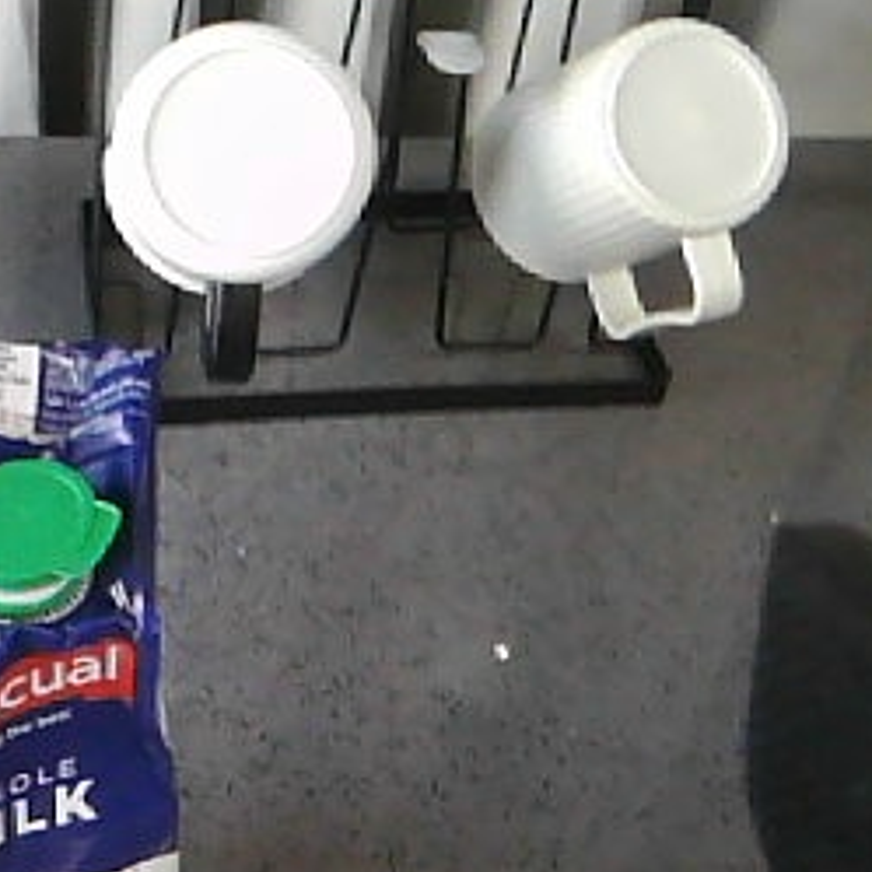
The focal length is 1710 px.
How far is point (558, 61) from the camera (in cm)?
68.9
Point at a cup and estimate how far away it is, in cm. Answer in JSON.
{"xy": [628, 159], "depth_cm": 57.9}
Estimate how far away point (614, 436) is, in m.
0.674
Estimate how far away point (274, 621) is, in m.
0.584
